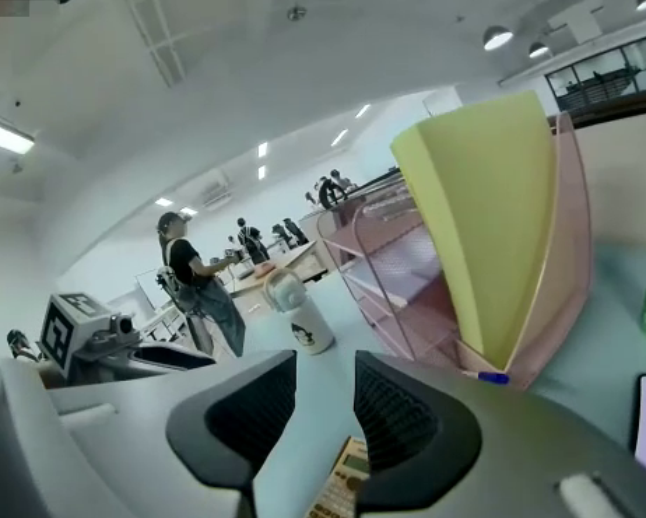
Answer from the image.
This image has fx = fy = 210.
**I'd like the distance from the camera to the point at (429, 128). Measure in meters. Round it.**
Looks like 0.14 meters.

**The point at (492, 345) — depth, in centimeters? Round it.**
Somewhere near 20 centimeters.

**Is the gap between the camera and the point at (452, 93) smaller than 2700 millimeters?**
Nope

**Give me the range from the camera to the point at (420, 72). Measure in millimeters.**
Maybe 2811 millimeters.

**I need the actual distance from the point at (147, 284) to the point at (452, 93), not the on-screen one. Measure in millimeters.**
Estimated: 8379 millimeters.

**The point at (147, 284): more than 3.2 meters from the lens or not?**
Yep

